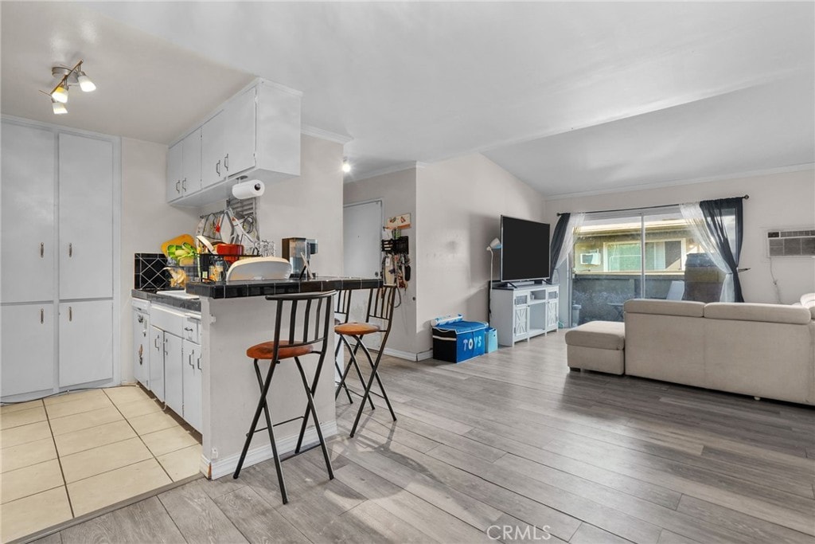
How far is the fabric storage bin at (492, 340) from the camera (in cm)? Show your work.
Edge pixels: (491, 327), (491, 352)
Real size ≈ 34.4 cm
Size in the image = 352 − 327 = 25 px
Focal length ≈ 390 px
Distance from the camera = focal length × real size / size in the image = 390 × 34.4 / 25 = 536.6 cm
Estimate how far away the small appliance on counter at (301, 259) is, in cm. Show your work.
Edge pixels: (299, 237), (299, 277)
Real size ≈ 29.1 cm
Size in the image = 277 − 237 = 40 px
Distance from the camera = focal length × real size / size in the image = 390 × 29.1 / 40 = 283.7 cm
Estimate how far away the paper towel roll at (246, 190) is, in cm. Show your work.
Edge pixels: (231, 192), (265, 186)
Real size ≈ 24.1 cm
Size in the image = √((265 − 231)² + (192 − 186)²) = 35 px
Distance from the camera = focal length × real size / size in the image = 390 × 24.1 / 35 = 268.5 cm
